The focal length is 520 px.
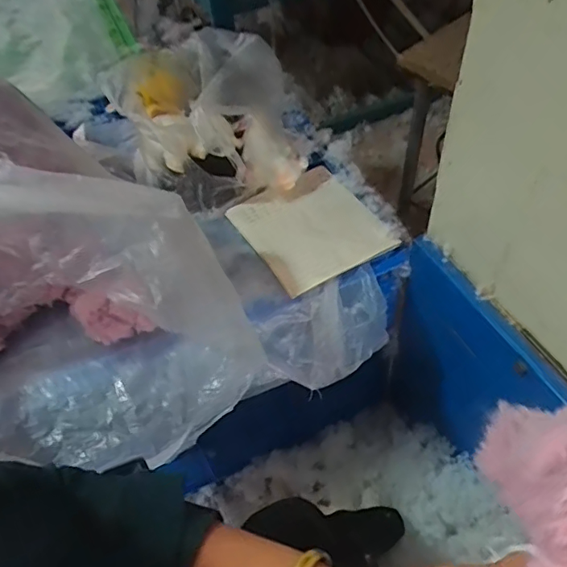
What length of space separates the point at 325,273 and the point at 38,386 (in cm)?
35.9

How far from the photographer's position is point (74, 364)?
0.601m

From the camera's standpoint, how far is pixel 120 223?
511 millimetres

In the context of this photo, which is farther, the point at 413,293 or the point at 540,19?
the point at 413,293

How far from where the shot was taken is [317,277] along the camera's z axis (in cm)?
65.1

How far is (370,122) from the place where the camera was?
1.749 meters

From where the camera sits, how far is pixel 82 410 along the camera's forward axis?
0.569 metres

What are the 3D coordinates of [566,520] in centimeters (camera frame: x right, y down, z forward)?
(11.6, 9.7, 21.3)

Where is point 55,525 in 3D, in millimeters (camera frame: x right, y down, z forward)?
(-132, 140, 301)

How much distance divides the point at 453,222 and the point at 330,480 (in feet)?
1.675

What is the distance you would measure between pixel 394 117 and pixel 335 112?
7.34 inches

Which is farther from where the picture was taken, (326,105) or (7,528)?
(326,105)

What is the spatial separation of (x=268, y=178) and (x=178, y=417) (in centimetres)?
35.9

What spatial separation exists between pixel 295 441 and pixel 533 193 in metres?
0.621

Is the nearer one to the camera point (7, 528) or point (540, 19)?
point (7, 528)

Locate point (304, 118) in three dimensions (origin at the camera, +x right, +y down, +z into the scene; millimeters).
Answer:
(37, -286, 905)

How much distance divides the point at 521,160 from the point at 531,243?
0.274ft

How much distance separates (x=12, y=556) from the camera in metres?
0.259

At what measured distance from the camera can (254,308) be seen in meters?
0.644

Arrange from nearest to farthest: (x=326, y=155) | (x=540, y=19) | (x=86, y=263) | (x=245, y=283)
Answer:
(x=540, y=19) < (x=86, y=263) < (x=245, y=283) < (x=326, y=155)

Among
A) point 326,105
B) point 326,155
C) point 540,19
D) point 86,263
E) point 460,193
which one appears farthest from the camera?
point 326,105

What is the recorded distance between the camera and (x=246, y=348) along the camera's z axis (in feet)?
1.811

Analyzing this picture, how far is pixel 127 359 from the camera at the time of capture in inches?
23.78
